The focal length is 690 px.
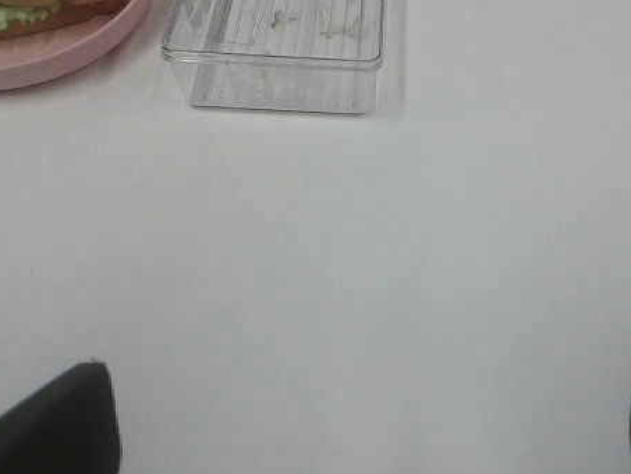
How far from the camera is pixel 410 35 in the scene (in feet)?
1.60

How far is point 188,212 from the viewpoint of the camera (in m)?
0.41

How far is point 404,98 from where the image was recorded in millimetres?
453

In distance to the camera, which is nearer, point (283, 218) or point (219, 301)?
point (219, 301)

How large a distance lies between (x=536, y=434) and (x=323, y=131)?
8.61 inches

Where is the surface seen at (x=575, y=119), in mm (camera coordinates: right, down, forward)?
(168, -76, 438)

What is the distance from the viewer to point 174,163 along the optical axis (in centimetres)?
42.8

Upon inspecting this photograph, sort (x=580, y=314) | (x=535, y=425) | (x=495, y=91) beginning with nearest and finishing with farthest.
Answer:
(x=535, y=425), (x=580, y=314), (x=495, y=91)

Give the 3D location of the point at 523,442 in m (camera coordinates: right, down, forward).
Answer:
(0.098, 0.097, 0.326)

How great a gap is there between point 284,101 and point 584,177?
191 mm

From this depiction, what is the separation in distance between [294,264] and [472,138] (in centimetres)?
14.2

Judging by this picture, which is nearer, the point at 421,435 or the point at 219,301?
the point at 421,435

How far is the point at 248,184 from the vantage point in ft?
1.37

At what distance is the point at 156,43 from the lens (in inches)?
19.28

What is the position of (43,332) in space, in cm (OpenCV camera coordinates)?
(-13.7, 4.8, 36.8)

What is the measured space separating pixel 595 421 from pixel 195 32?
1.126 feet

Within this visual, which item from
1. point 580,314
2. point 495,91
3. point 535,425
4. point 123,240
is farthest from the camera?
point 495,91

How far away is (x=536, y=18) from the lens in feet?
1.62

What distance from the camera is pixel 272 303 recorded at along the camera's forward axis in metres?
0.37

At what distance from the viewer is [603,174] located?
1.351 feet

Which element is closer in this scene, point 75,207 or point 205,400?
point 205,400

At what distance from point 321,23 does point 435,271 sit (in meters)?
0.22

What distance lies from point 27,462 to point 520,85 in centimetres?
42.1
